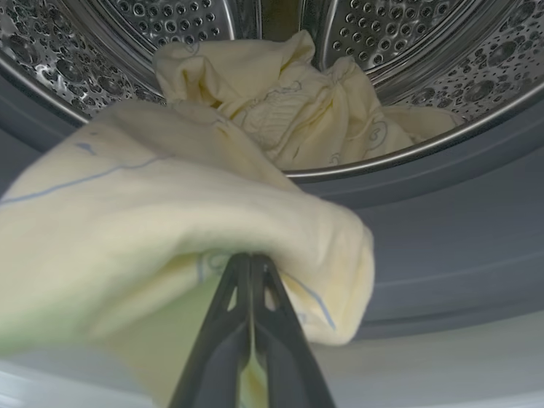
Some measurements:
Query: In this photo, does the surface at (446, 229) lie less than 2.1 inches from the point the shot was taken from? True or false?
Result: False.
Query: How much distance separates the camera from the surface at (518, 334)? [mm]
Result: Around 134 millimeters.
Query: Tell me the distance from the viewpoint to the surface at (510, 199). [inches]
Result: Around 4.8 inches.
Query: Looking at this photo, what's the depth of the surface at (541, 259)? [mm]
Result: Around 103 millimeters.
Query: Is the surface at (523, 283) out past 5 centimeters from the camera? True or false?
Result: True.
